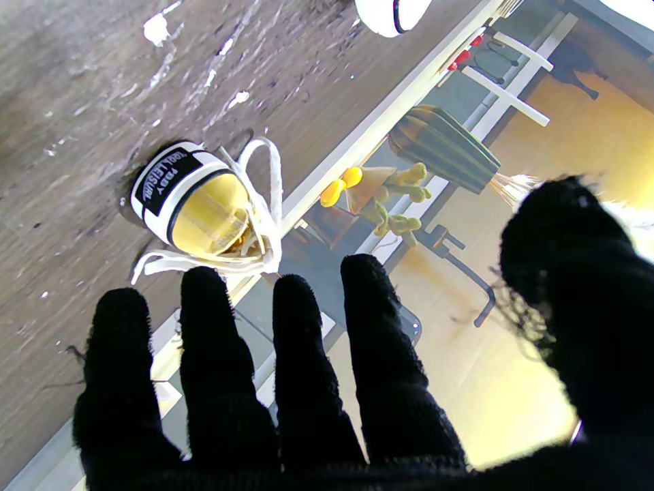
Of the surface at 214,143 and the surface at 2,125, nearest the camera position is the surface at 2,125.
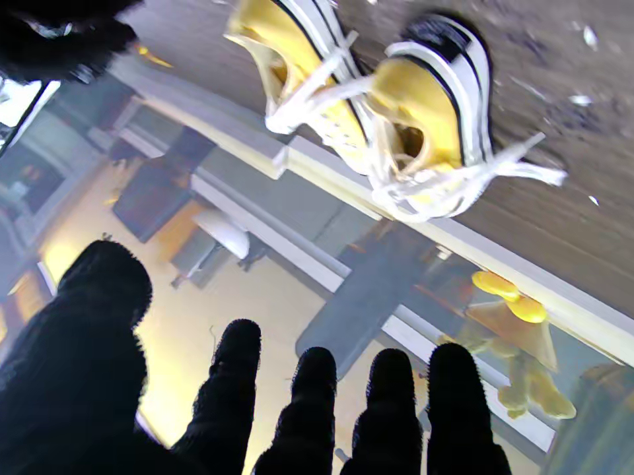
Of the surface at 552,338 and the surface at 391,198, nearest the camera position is the surface at 391,198.
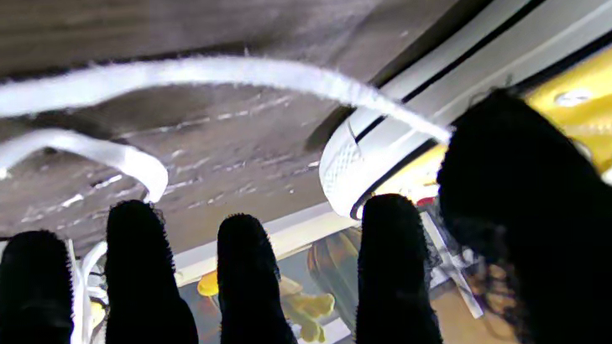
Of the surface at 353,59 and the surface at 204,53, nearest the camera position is the surface at 204,53.
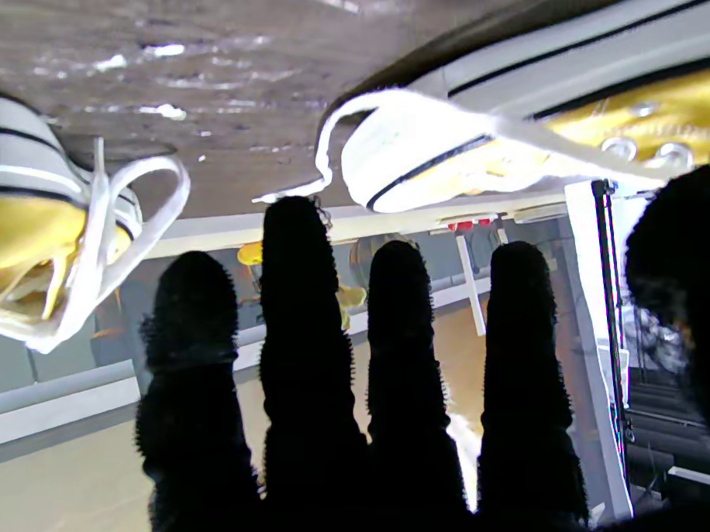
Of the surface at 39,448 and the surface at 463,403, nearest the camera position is the surface at 39,448.
